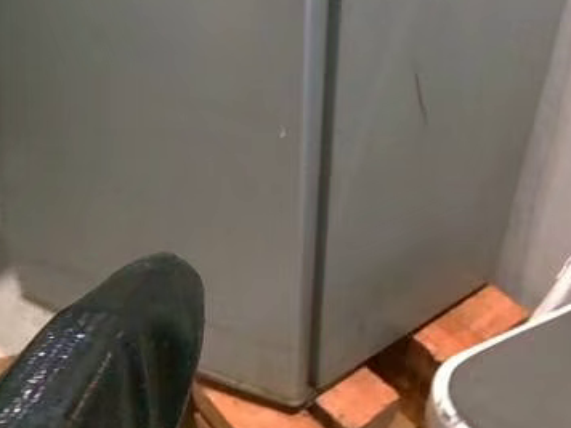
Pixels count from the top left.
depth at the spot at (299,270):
27.9 inches
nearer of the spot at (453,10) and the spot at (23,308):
the spot at (453,10)
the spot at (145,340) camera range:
3.1 inches
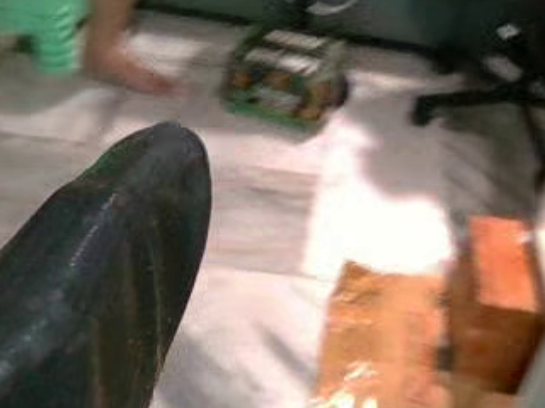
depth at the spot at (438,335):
46.8 inches
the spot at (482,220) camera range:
44.9 inches
